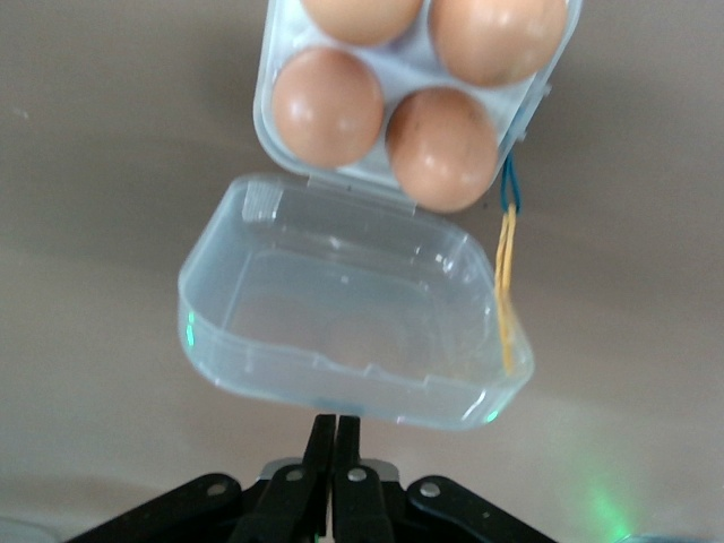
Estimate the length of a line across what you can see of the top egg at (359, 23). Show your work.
True span ≈ 3.0 cm
Edge pixels: (316, 23), (411, 23)
Apparent span = 411 - 316 = 95 px
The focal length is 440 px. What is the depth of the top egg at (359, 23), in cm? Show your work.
Distance = focal length * true span / apparent span = 440 * 3.0 / 95 = 13.9 cm
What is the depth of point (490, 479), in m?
0.439
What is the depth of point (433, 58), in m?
0.151
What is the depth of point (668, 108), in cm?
20.0
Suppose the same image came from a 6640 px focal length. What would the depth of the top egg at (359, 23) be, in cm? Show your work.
Distance = focal length * true span / apparent span = 6640 * 3.0 / 95 = 209.7 cm
